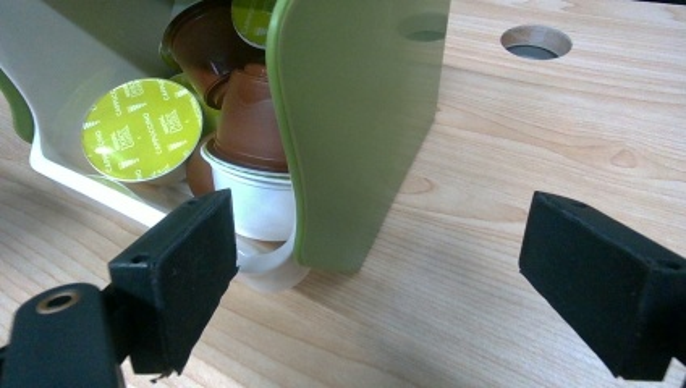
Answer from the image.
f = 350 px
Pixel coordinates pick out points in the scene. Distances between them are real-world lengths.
est. distance the spot at column 450, row 199 to the spot at column 492, row 230 = 2.6 centimetres
depth to the spot at column 266, row 154 = 10.5 centimetres
straight-line distance the spot at column 266, row 154 to the spot at column 49, row 330 = 6.6 centimetres
the spot at column 510, row 54 depth (from camera) = 26.0 centimetres
